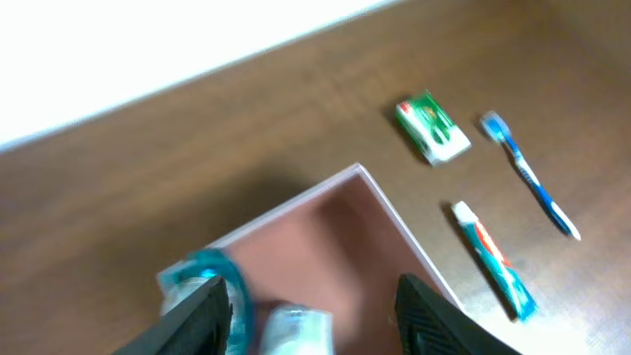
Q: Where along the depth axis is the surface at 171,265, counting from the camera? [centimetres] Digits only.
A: 33.4
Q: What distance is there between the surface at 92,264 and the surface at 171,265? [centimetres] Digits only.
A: 7.8
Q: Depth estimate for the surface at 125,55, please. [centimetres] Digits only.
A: 34.9
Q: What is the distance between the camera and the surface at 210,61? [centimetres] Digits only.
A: 42.8
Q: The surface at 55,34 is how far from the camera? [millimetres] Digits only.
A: 291
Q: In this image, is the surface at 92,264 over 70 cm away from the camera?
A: No.
